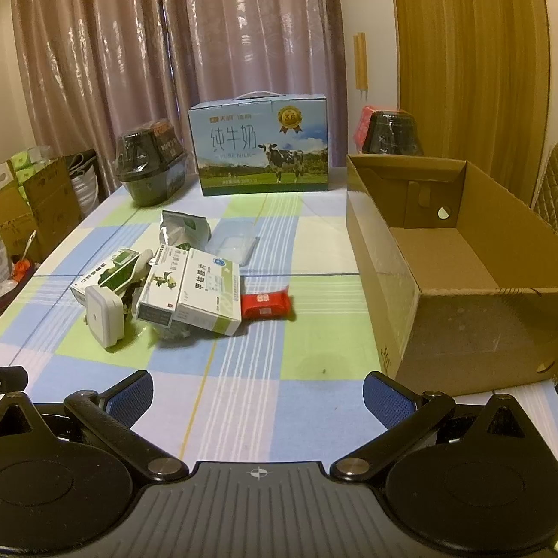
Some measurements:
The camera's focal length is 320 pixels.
Q1. Scanning this photo from bottom to top, which do you reach first, the white square night light or the silver foil pouch?
(A) the white square night light (B) the silver foil pouch
A1. A

Q2. When shrinking the frame from the right edge only, which survives the crop longest, the red packet near 265,304 or the white square night light?
(A) the red packet (B) the white square night light
A2. B

Q3. A person facing toward the camera: which side of the red packet near 265,304 is the white square night light on for them, left or right?
(A) left (B) right
A3. B

Q4. Should a centred tool travel towards or away from the right side of the frame to grab the silver foil pouch?
(A) away from (B) towards
A4. A

